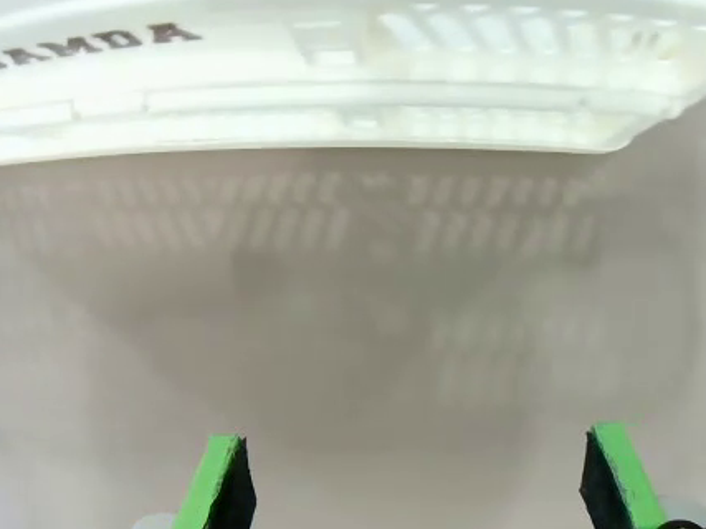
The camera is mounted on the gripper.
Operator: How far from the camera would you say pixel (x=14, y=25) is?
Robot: about 4.1 inches
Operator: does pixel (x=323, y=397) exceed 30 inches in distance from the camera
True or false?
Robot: false
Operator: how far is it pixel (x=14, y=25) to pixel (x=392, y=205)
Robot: about 7.0 inches
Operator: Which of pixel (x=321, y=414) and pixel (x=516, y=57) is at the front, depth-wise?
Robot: pixel (x=516, y=57)
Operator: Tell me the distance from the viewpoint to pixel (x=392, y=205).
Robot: about 10.1 inches
